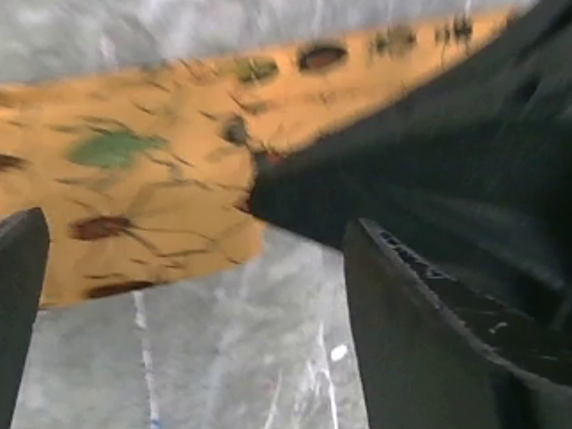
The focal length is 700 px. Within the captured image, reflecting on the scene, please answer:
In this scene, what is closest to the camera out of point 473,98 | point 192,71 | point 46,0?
point 473,98

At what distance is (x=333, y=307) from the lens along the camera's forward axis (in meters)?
0.302

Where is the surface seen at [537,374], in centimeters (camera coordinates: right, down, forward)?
(2.5, 1.6, 7.2)

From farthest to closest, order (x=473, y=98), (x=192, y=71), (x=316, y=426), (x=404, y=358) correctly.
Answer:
(x=316, y=426) > (x=192, y=71) > (x=473, y=98) > (x=404, y=358)

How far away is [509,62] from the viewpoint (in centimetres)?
14.2

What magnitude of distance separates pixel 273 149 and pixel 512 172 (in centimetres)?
12.6

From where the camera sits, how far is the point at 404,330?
0.353ft

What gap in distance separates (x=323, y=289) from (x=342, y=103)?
7.8 centimetres

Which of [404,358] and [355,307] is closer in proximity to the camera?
[404,358]

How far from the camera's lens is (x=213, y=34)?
252 mm

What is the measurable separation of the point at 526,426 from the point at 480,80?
0.094 m

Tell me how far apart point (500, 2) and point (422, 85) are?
7.43 inches

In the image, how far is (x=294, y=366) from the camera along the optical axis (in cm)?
29.7

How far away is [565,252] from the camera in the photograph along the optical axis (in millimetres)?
150

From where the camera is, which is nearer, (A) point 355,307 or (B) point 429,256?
(A) point 355,307

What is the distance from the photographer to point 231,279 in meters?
0.274

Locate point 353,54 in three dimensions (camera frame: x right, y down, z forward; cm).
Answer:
(2.7, -6.5, 28.1)

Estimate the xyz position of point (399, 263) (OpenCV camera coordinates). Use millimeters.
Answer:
(18, 8, 117)

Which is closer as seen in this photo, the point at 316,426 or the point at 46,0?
the point at 46,0

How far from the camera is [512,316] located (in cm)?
9.7

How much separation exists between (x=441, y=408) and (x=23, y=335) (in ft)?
0.270

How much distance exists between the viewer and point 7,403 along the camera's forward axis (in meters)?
0.126
